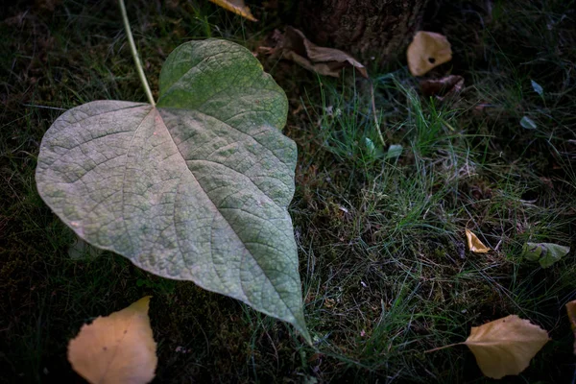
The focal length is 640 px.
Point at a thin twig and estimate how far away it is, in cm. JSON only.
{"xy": [374, 113], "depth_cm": 54.5}
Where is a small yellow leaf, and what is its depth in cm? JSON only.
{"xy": [506, 346], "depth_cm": 44.4}
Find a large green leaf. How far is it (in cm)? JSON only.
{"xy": [186, 179], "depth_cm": 44.1}
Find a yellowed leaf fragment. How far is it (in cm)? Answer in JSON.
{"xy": [314, 54], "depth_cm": 55.4}
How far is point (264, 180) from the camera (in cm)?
44.4
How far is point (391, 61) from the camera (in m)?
0.59
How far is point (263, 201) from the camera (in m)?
0.43
